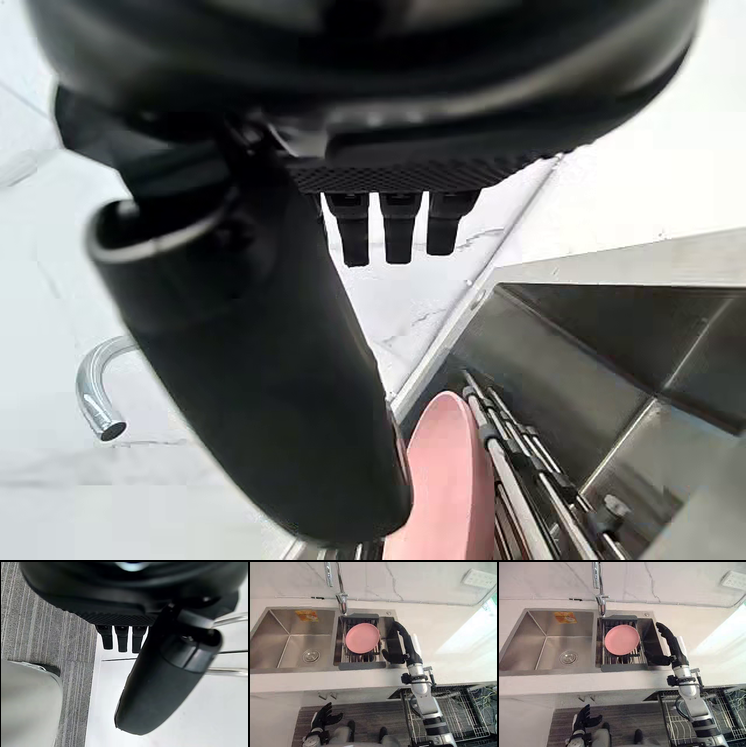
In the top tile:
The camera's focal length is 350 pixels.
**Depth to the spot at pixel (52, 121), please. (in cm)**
41.5 cm

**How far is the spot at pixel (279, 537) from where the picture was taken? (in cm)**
52.2 cm

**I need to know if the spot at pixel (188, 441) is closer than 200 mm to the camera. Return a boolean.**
false

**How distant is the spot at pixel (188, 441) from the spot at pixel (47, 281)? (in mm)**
267 mm

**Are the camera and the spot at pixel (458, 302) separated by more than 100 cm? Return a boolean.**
false

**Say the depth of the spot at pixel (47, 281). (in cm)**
43.2 cm

